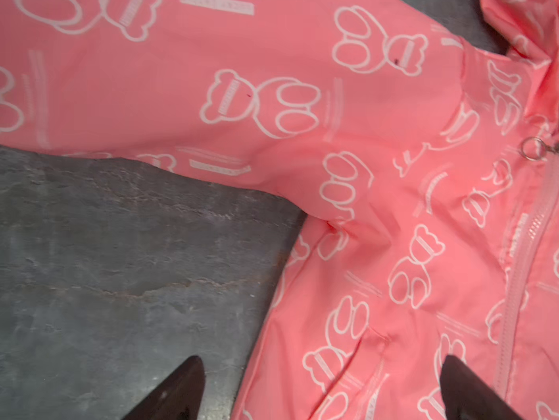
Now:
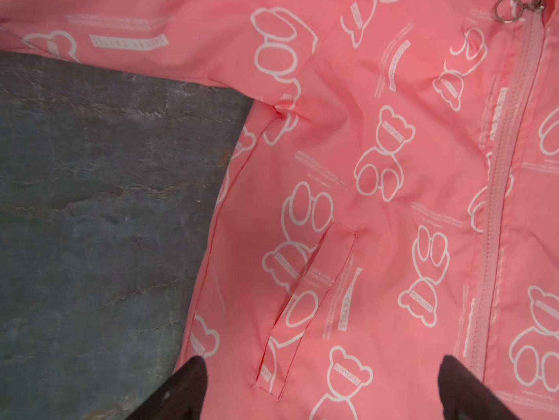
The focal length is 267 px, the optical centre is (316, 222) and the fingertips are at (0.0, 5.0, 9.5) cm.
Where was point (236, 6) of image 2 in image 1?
[312, 151]
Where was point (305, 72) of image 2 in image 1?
[360, 203]
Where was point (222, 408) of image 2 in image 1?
out of view
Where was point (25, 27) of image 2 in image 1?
[141, 149]
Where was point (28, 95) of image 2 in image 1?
[126, 194]
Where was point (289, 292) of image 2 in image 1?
[324, 392]
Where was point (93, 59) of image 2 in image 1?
[186, 173]
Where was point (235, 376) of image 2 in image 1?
out of view
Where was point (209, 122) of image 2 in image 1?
[269, 225]
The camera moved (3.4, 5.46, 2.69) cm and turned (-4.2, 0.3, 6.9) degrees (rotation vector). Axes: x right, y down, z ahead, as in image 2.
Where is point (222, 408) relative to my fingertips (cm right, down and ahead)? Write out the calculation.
Same point in image 1: out of view, so can't triangulate
Depth ~ 15.3 cm
Right of the camera ~ -5.4 cm
Down from the camera ~ 10.0 cm
Offset = (right, down, depth) - fingertips = (-5.4, 10.0, 15.3) - (0.0, 5.0, 9.5) = (-5.4, 5.0, 5.8) cm
Would closing now pinch that exact spot? no
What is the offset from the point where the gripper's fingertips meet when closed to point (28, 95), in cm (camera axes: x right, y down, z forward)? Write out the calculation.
Same point in image 1: (126, 194)
Lens distortion: small
Without the rotation = (126, 194) rotated by (4.2, -0.3, -6.9) degrees = (119, 197)
Parallax in y = 197 - 95 = 102 px
Pixels from centre = 197 - 222 = -25 px
Depth = (focal length * move down - pixels from centre * move ahead) / parallax = (267 * 5.46 - (-25) * 2.69) / 102 = (1457.82 - (-67.25)) / 102 = 1525.07 / 102 = 15.0 cm
Right of the camera ~ -16.3 cm
Down from the camera ~ -6.7 cm
Offset = (right, down, depth) - fingertips = (-16.3, -6.7, 15.0) - (0.0, 5.0, 9.5) = (-16.3, -11.7, 5.5) cm
Would closing now pinch that exact spot? no
